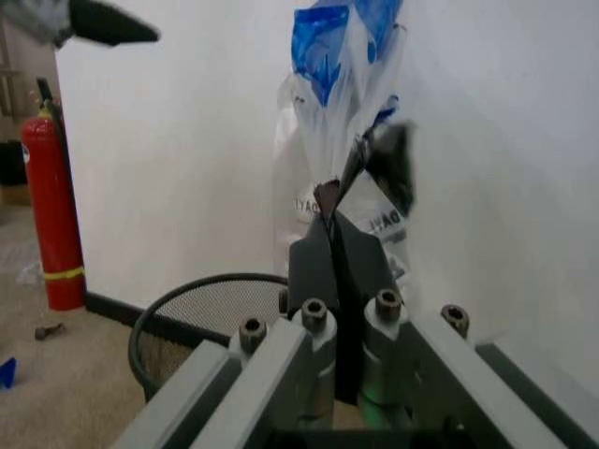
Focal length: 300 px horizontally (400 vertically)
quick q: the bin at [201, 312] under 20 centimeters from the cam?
Nope.
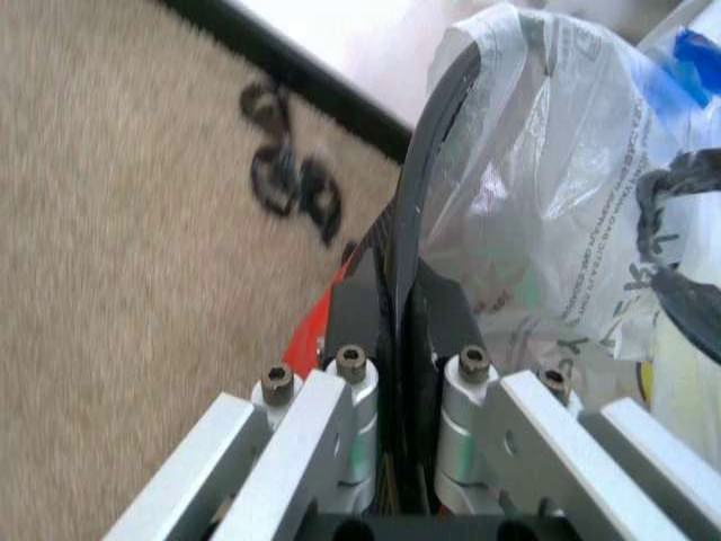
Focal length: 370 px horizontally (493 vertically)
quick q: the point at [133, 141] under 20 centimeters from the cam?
Nope.
